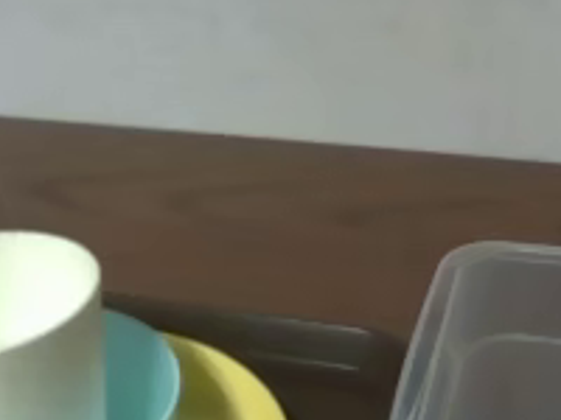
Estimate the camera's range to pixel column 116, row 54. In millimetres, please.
About 657 millimetres.
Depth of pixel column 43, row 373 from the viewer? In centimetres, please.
Estimated at 28.3 centimetres.
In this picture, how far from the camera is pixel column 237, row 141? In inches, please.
It's about 25.5 inches away.
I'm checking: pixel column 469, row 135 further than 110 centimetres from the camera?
No.
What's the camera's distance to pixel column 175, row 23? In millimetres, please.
It's roughly 634 millimetres from the lens.
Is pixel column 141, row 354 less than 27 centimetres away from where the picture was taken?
No.
